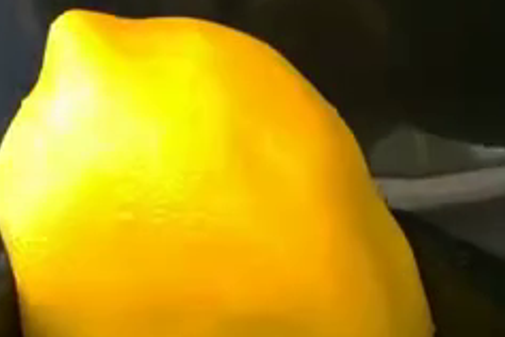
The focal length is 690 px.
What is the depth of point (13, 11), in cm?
17.9
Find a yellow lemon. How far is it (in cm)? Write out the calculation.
Location: (226, 325)
Endpoints: (9, 250), (410, 250)
Apparent span = 410 - 9 = 401 px
Actual span ≈ 4.8 cm
Depth = focal length × actual span / apparent span = 690 × 4.8 / 401 = 8.3 cm
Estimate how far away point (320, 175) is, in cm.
7.9
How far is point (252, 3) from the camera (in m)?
0.16
